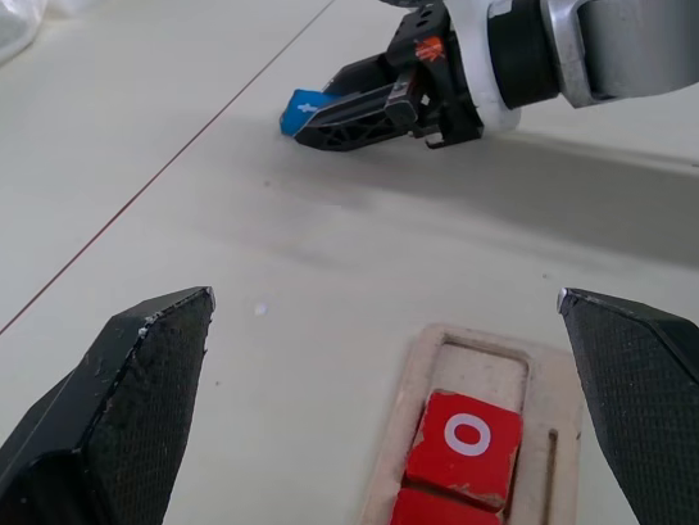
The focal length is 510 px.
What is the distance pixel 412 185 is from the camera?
0.25 m

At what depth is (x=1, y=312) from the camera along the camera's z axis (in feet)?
0.72

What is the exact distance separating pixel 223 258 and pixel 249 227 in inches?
0.83

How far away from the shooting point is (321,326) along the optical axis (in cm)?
20.2

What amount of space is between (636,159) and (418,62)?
0.12 m

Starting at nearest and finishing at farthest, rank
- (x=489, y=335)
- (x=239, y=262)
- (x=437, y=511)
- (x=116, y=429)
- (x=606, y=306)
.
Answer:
(x=116, y=429)
(x=606, y=306)
(x=437, y=511)
(x=489, y=335)
(x=239, y=262)

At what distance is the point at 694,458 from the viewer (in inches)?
2.53

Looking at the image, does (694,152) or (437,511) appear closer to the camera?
(437,511)

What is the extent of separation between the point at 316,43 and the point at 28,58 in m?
0.22

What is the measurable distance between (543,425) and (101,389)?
148 millimetres

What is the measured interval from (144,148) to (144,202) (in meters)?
0.05

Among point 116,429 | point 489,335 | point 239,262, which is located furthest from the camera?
point 239,262

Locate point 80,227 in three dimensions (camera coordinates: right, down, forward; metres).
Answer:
(-0.135, -0.017, 0.251)

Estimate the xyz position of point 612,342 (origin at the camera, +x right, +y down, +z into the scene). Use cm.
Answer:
(4.4, 1.3, 8.5)

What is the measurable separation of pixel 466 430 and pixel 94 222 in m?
0.20

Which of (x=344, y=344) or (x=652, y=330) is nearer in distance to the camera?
(x=652, y=330)

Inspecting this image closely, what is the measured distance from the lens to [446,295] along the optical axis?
0.682 feet

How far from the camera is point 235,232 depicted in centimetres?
24.0

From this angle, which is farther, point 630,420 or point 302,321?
point 302,321

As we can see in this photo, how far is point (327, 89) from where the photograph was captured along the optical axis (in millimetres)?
280

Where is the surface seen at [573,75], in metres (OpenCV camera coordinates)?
(0.092, -0.077, 0.209)

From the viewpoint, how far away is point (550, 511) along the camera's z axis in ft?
0.49

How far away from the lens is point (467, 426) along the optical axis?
0.527 ft
